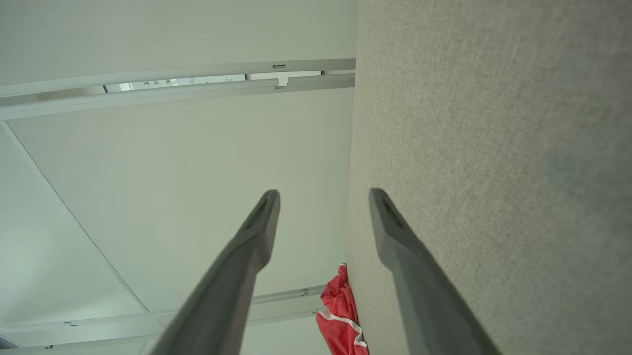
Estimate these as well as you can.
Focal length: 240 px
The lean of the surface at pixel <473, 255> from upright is 90 degrees.
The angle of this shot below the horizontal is 9 degrees.
